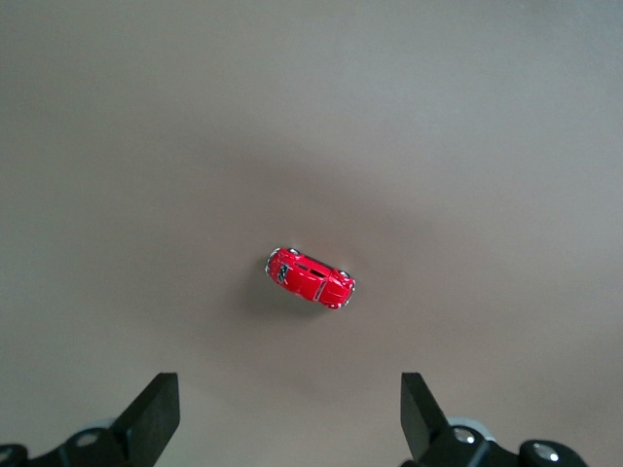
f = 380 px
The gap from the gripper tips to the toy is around 0.281 metres.
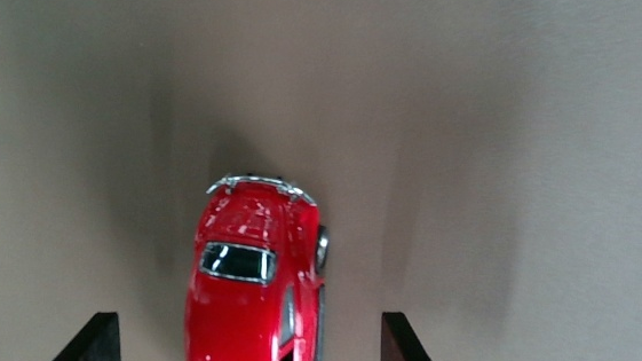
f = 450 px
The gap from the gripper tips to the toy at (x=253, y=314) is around 0.035 metres.
